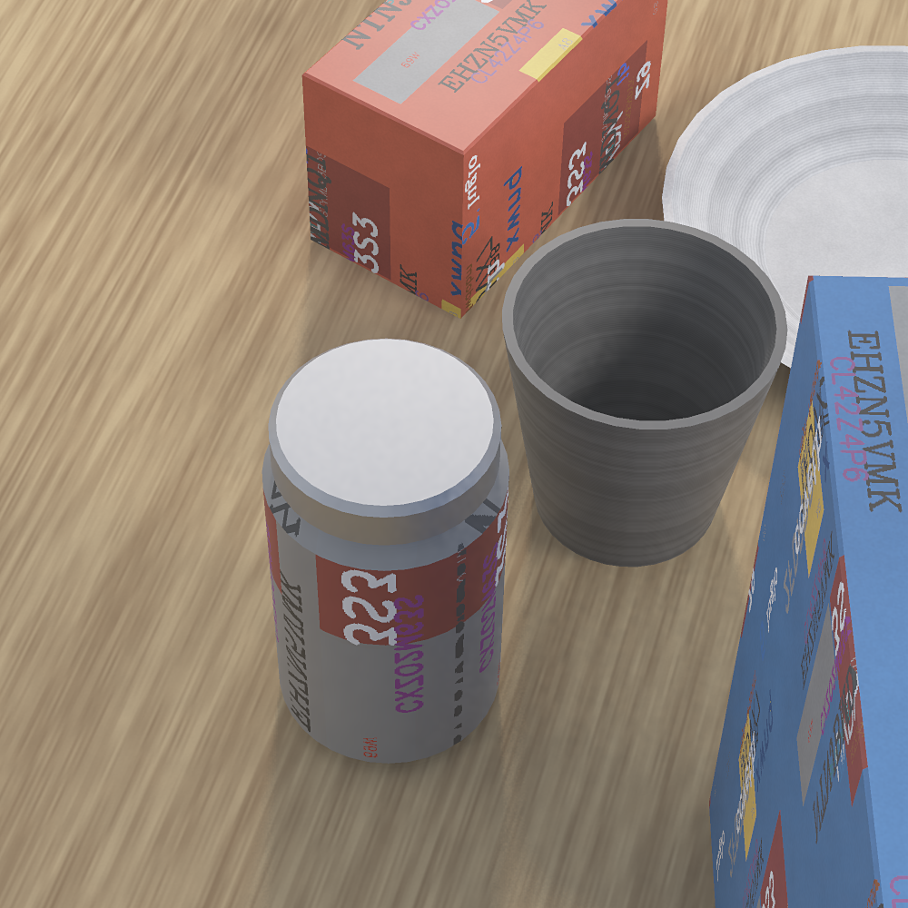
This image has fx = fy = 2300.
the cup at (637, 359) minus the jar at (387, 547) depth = 0.132 m.
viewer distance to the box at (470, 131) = 0.688 m.
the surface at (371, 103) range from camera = 0.696 m.
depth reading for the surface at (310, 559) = 0.565 m.
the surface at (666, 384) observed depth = 0.694 m.
